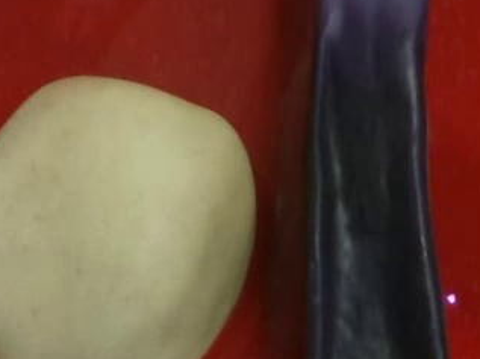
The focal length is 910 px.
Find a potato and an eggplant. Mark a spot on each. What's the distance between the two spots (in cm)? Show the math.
Potato: pixel (100, 317), depth ≈ 20.8 cm
Eggplant: pixel (380, 297), depth ≈ 21.8 cm
Offset across the image ≈ 6.5 cm
Depth offset = 21.8 - 20.8 = 1.0 cm
Total distance = √(offset across the image² + depth offset²) = √(6.5² + 1.0²) = 6.6 cm
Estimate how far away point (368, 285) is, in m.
0.219
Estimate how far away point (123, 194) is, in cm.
20.5
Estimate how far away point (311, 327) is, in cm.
22.1
